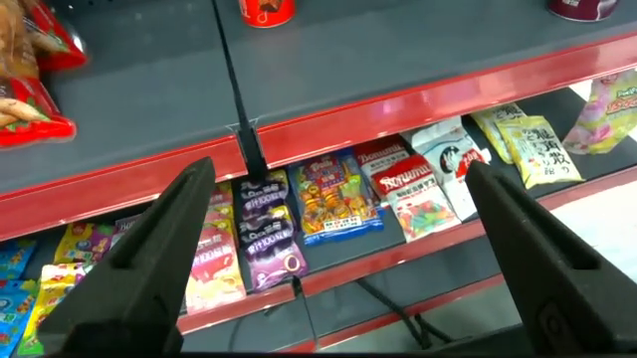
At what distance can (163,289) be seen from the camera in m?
0.083

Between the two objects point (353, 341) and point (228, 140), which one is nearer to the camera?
point (228, 140)

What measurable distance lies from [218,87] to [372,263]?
1.503ft

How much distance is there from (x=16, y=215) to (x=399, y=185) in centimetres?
59.3

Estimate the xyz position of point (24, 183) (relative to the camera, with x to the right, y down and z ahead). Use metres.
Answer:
(-0.247, -0.002, 0.268)

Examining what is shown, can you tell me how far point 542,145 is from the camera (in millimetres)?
747

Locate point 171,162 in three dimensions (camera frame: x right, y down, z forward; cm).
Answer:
(-13.1, -2.0, 28.7)

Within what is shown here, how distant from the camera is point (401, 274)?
101.5 cm

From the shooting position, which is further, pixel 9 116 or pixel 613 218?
pixel 613 218

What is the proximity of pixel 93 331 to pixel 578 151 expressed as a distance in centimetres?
96.1

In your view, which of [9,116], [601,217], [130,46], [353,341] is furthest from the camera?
[601,217]

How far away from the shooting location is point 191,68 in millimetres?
350

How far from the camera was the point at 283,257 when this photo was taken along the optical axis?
0.629 metres

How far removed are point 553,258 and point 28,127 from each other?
0.396 meters

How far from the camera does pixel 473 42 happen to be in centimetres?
33.7

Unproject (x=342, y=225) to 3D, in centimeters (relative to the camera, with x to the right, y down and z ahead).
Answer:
(4.7, 8.0, 64.7)

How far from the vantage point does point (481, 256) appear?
3.416 ft

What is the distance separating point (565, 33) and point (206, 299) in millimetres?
650

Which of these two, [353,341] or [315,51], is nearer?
[315,51]

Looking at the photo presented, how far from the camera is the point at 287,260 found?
626mm

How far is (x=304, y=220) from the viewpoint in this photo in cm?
65.5

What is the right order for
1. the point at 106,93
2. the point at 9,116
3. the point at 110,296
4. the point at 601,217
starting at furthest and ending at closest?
the point at 601,217
the point at 106,93
the point at 9,116
the point at 110,296
